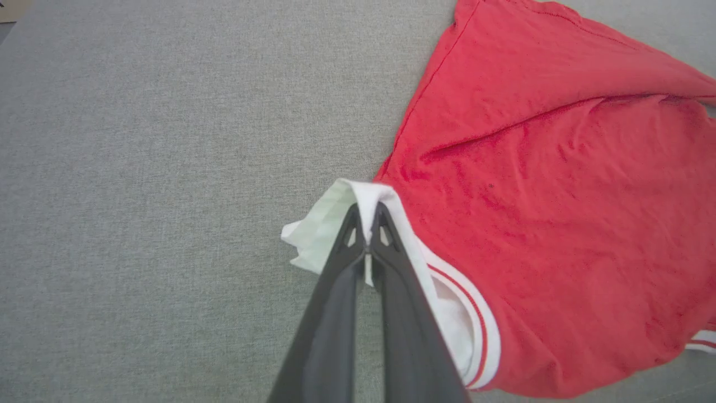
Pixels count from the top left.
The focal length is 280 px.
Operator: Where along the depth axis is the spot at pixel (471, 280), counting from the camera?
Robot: About 16.4 cm.
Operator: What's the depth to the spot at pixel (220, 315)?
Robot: About 16.1 cm.
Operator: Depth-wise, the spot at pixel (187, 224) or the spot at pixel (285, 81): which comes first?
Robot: The spot at pixel (187, 224).
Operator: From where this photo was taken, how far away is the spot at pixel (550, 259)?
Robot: About 18.0 cm.
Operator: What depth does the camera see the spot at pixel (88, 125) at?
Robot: About 20.3 cm.
